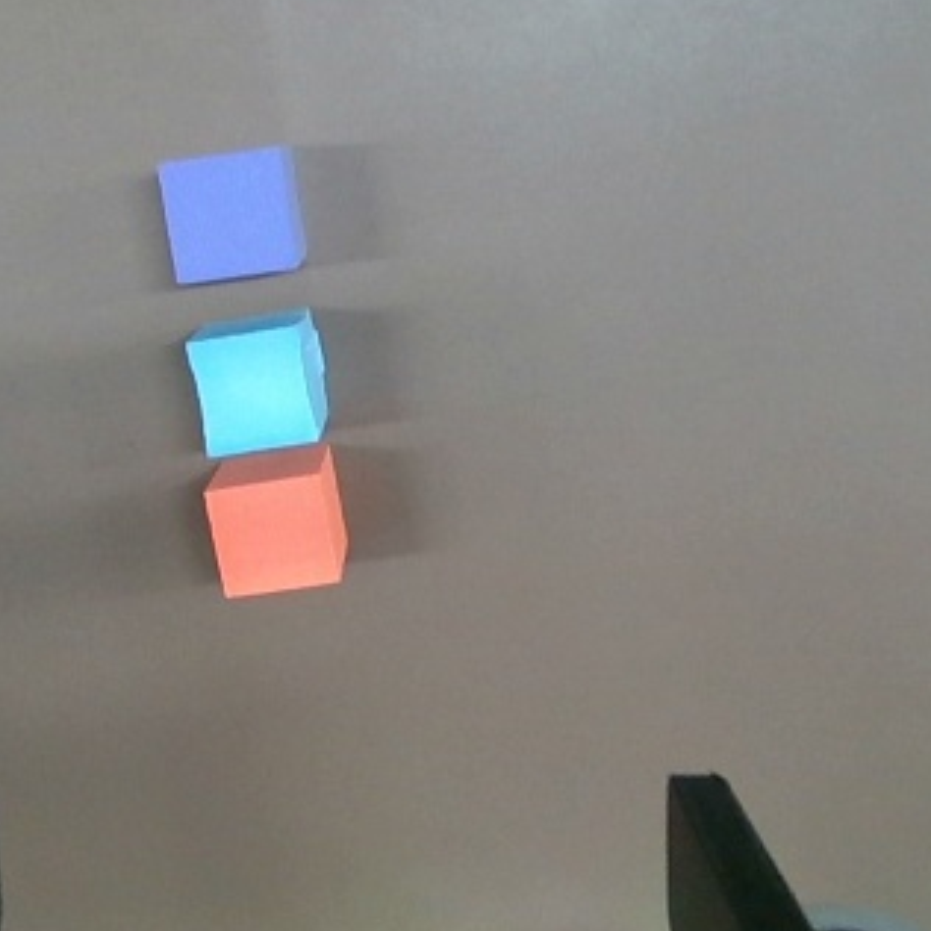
Ranking the objects by how close they appear to the image's bottom edge, closest first, does the blue block near (254, 363) rank above the orange block near (278, 537)?
No.
Cropping slivers off the image's lower edge, which object is lost sooner, the orange block near (278, 537) or the blue block near (254, 363)?
The orange block.
With the least rotation, the arm should get the blue block near (254, 363) off the edge of the image. Should the camera yaw left or right?
Right.
